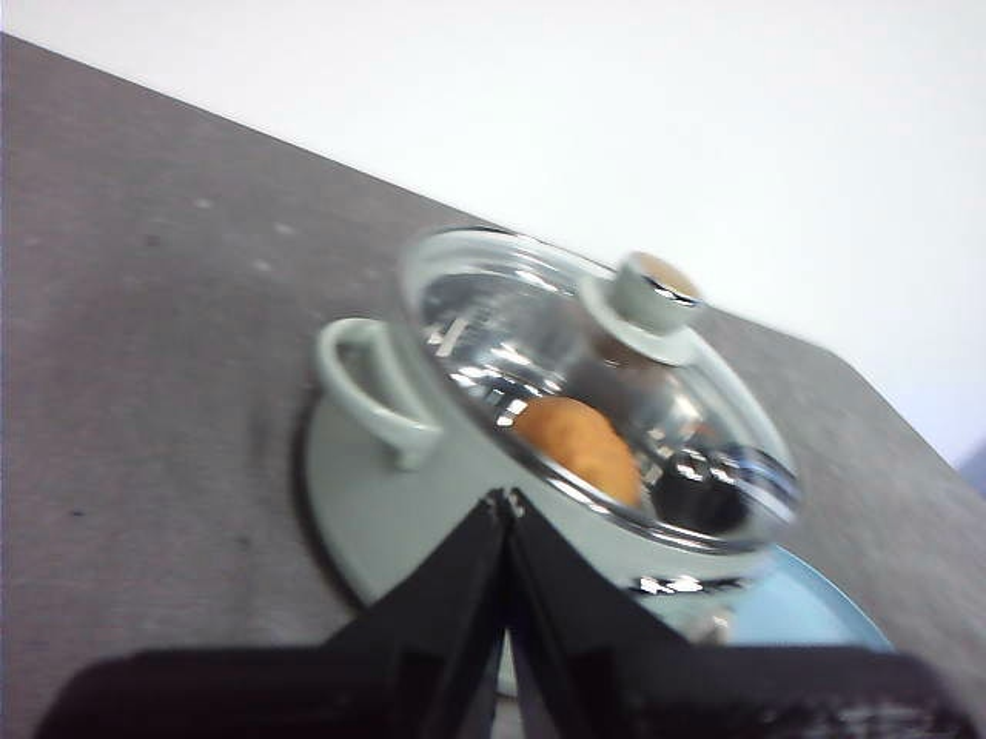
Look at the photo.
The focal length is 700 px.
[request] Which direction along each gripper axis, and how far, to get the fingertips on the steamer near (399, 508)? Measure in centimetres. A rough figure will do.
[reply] Shift 4 cm to the left, 9 cm down and 14 cm forward.
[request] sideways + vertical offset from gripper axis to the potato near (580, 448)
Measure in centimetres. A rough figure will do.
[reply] The in-plane displacement from the gripper axis to the potato near (580, 448) amounts to 4 cm to the right and 9 cm down.
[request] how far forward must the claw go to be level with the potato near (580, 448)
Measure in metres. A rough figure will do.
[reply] Roughly 0.20 m.
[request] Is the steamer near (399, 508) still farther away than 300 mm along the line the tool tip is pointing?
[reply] no
